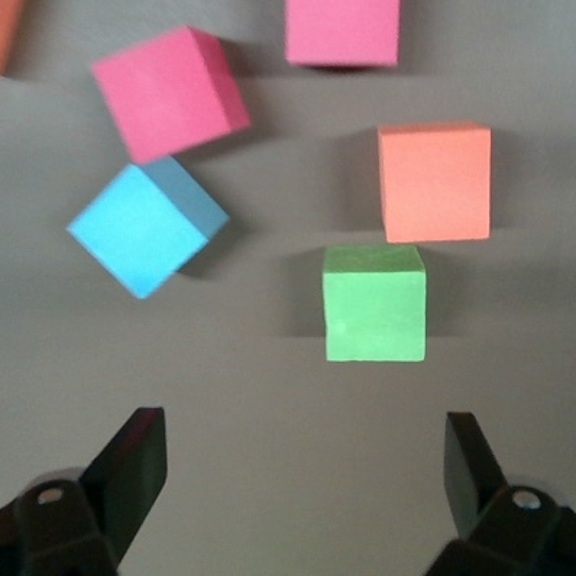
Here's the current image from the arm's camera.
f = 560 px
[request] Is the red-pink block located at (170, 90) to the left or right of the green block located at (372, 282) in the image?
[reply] Left
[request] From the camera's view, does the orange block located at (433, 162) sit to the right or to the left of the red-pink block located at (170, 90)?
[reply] Right
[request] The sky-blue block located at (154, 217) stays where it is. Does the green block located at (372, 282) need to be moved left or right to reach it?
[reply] Left
